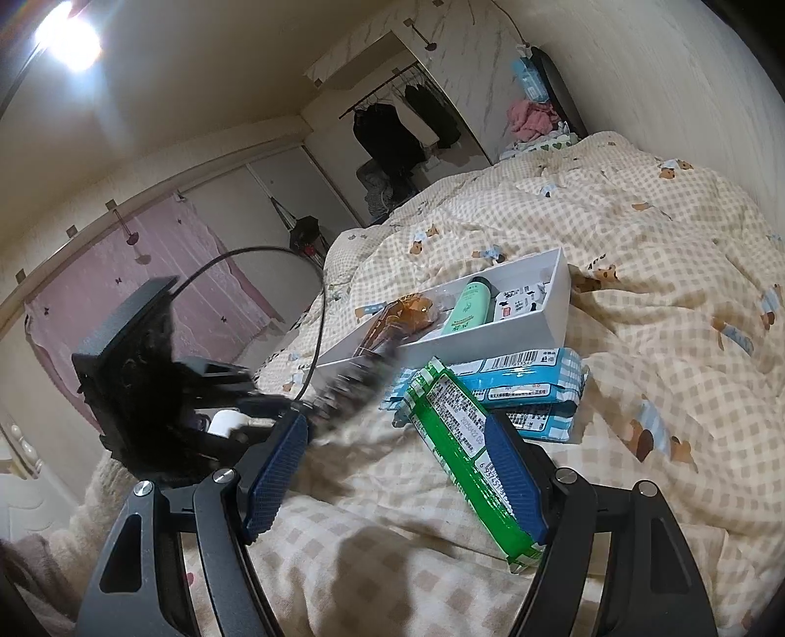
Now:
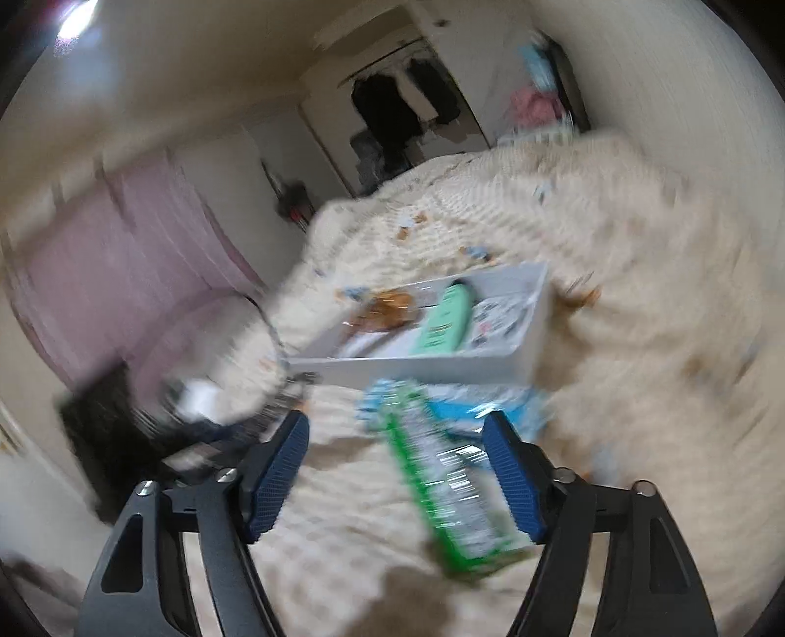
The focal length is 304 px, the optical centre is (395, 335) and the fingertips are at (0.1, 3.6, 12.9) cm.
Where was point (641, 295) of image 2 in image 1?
[654, 268]
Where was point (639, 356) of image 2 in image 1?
[662, 323]
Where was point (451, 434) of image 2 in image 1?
[483, 405]
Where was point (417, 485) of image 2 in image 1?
[453, 462]
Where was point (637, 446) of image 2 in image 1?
[678, 403]
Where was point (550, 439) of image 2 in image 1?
[591, 399]
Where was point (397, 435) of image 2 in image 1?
[427, 418]
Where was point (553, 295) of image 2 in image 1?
[569, 277]
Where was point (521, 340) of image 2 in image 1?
[546, 305]
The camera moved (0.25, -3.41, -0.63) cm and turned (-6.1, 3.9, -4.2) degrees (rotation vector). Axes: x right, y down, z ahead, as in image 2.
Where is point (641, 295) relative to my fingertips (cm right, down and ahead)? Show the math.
In image 1: (654, 268)
Lens distortion: too large to triangulate
Depth ≈ 21.9 cm
Right of the camera ≈ 23.6 cm
Down from the camera ≈ -3.9 cm
Offset = (right, down, depth) − fingertips = (23.6, -3.9, 21.9) − (0.1, 3.6, 12.9) = (23.5, -7.5, 9.0) cm
Between the fingers? no
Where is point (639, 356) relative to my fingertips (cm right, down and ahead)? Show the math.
In image 1: (662, 323)
Lens distortion: too large to triangulate
Depth ≈ 20.4 cm
Right of the camera ≈ 21.6 cm
Down from the camera ≈ 1.9 cm
Offset = (right, down, depth) − fingertips = (21.6, 1.9, 20.4) − (0.1, 3.6, 12.9) = (21.5, -1.7, 7.5) cm
Between the fingers? no
